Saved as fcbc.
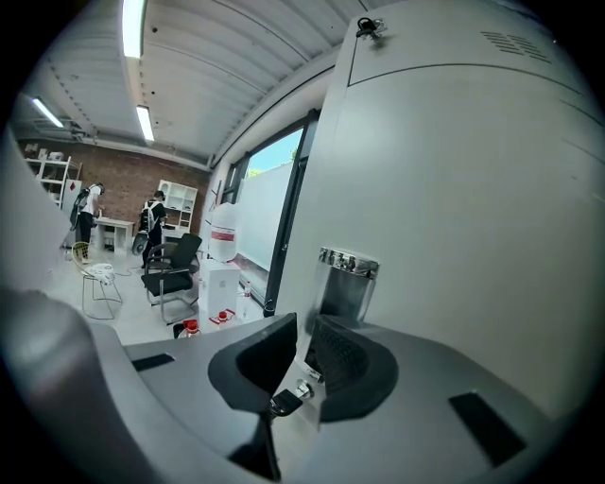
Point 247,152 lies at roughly 241.4 cm from the camera.
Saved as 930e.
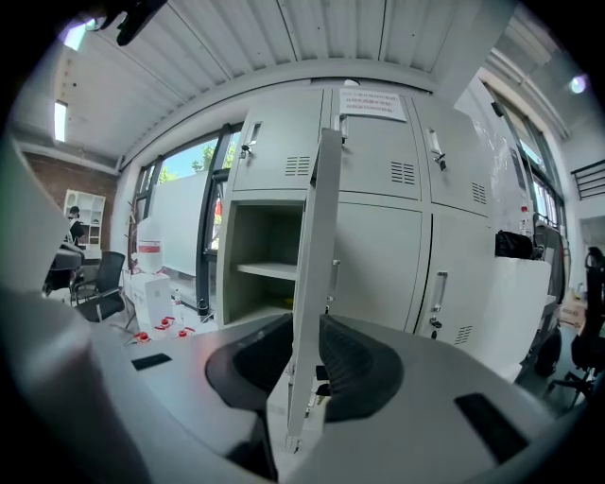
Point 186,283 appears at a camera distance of 150.3 cm.
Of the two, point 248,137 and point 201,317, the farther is point 201,317.
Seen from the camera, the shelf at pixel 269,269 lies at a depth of 45.8 cm.
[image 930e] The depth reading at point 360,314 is 33.9 cm.
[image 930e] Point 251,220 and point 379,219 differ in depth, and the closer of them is point 379,219.
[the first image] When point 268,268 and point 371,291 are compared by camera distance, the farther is point 268,268.
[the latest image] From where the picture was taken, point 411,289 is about 31.4 cm away.
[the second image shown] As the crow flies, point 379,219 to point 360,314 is 25.0 cm.
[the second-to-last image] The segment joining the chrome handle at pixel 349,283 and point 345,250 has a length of 2.5 cm.
